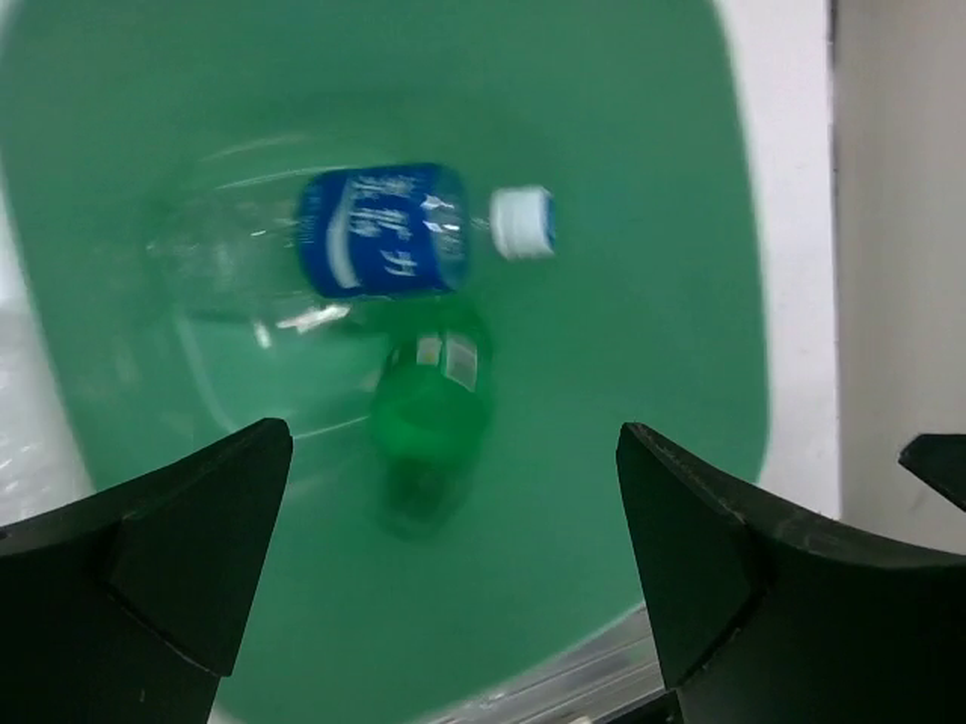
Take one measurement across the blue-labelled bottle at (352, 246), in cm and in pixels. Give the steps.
Physical size ≈ 6.1 cm
Edge pixels: (345, 169), (358, 299)
Size in the image = √((358 − 345)² + (299 − 169)²) = 131 px
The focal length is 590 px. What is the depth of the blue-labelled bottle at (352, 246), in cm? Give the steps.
Distance from the camera = focal length × physical size ÷ size in the image = 590 × 6.1 ÷ 131 = 27.5 cm
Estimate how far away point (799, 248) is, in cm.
58.0
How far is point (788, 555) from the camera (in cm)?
6.9
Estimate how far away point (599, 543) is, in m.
0.23
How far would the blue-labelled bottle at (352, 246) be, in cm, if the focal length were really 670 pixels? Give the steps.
Distance from the camera = focal length × physical size ÷ size in the image = 670 × 6.1 ÷ 131 = 31.2 cm
